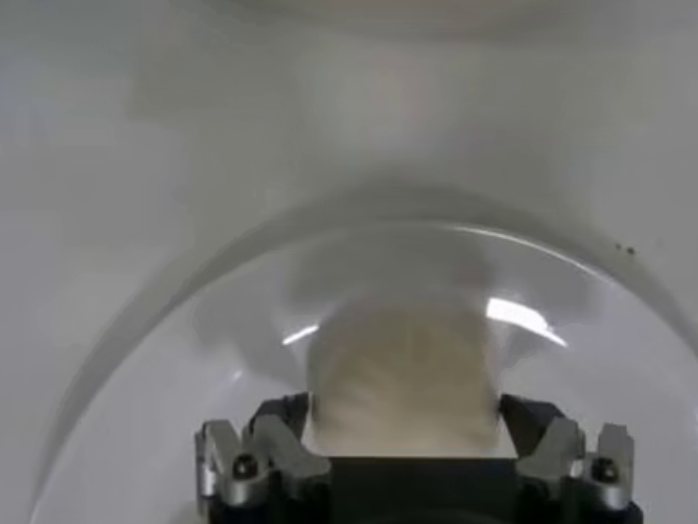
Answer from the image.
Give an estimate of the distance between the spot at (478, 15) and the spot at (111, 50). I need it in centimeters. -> 17.5
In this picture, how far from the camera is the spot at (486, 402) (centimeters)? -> 24.7
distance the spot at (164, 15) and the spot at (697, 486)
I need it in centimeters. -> 33.4
